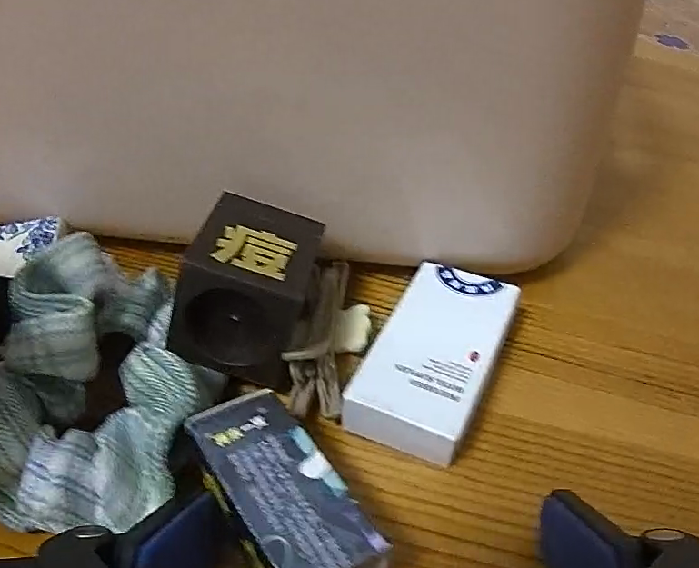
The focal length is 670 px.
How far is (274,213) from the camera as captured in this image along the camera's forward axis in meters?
0.19

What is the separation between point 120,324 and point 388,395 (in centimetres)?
7.7

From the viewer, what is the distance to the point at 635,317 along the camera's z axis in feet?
0.69

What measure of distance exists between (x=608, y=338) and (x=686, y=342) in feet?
0.09

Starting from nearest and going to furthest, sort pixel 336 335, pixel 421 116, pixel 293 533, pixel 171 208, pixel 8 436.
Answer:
1. pixel 293 533
2. pixel 8 436
3. pixel 421 116
4. pixel 336 335
5. pixel 171 208

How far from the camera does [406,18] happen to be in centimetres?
15.3

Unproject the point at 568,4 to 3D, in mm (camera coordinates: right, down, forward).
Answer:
(50, -67, 145)

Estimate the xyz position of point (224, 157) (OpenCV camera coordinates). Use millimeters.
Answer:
(-37, -37, 194)

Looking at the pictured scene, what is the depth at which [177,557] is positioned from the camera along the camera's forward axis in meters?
0.11

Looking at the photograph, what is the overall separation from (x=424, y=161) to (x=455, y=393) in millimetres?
63

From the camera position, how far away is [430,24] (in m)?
0.15

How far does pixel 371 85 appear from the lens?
168 mm

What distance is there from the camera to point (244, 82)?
17.3 centimetres

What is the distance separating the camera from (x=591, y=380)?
0.19 m

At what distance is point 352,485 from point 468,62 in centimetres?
10.9

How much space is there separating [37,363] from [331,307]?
84mm

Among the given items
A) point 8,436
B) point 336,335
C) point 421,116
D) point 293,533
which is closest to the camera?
point 293,533

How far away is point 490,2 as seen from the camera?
0.15 meters

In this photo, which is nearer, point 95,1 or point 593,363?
point 95,1

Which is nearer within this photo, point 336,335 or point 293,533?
point 293,533

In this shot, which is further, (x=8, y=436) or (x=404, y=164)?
(x=404, y=164)

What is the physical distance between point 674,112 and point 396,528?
0.28m

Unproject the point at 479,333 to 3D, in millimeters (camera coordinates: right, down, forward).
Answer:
(36, 14, 184)
